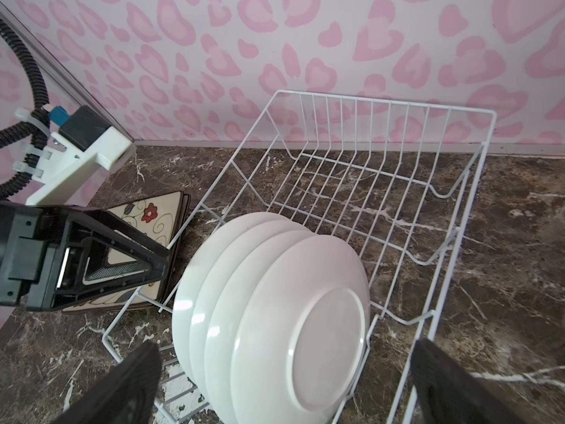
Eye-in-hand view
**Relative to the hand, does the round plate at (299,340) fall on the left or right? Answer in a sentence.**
For the round plate at (299,340), it's right.

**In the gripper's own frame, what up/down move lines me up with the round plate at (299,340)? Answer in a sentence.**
Move the gripper 0.100 metres down.

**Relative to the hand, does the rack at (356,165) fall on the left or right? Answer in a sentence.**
For the rack, it's right.

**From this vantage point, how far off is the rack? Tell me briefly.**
Maybe 0.478 metres.

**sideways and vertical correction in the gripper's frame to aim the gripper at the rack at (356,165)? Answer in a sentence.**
Shift 0.132 metres right and 0.061 metres down.

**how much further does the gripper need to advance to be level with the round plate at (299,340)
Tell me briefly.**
0.084 metres in the pointing direction.

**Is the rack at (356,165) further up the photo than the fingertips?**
Yes.

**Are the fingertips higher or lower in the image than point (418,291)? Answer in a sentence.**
In the image, the fingertips appear lower than point (418,291).

